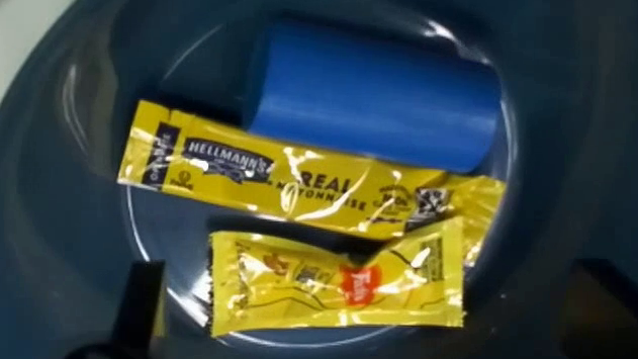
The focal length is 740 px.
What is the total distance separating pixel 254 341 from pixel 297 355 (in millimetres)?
15

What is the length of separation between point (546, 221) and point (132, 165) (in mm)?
124

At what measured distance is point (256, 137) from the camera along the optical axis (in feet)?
0.615

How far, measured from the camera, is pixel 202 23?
18.9 cm

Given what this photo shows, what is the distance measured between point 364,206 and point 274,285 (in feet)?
0.122

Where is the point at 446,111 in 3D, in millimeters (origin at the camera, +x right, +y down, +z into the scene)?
(31, -17, 189)

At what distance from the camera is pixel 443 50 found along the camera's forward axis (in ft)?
0.678

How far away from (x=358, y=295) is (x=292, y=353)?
30 millimetres

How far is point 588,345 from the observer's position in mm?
157

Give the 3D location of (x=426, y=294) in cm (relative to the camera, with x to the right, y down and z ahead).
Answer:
(3.2, 3.5, 23.1)

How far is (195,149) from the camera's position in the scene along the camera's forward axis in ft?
0.645

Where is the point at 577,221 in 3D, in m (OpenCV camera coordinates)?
(0.074, 0.012, 0.227)

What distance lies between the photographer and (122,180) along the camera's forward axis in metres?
0.198

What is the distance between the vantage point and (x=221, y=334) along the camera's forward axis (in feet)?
0.750

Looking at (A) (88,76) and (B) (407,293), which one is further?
(B) (407,293)

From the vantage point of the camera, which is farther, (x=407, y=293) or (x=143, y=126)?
(x=407, y=293)

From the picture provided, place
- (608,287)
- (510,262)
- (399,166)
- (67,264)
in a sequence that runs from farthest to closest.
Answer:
(510,262)
(399,166)
(67,264)
(608,287)

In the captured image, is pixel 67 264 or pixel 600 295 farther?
pixel 67 264

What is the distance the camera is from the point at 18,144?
14.4 cm

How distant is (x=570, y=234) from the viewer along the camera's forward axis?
0.229m

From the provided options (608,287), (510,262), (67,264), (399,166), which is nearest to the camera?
(608,287)

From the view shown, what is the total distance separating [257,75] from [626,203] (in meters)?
0.105

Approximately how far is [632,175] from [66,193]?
0.477 feet
